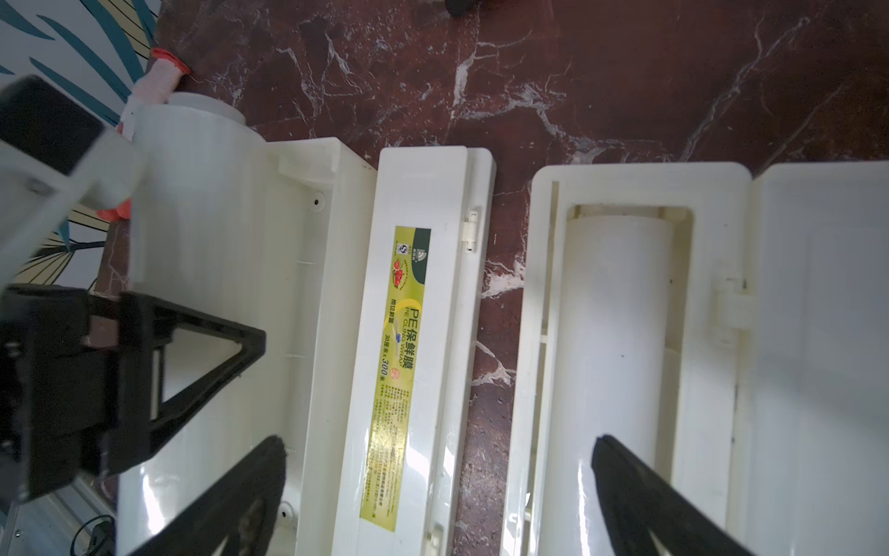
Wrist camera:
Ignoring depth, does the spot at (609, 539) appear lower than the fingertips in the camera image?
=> yes
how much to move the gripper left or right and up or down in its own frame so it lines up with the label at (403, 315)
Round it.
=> left 3 cm, then down 4 cm
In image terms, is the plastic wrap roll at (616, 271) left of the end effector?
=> no
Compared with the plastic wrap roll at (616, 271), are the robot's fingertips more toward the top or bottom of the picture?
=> bottom
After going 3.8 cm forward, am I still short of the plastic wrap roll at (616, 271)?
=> yes
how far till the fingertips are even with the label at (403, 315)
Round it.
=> 14 cm
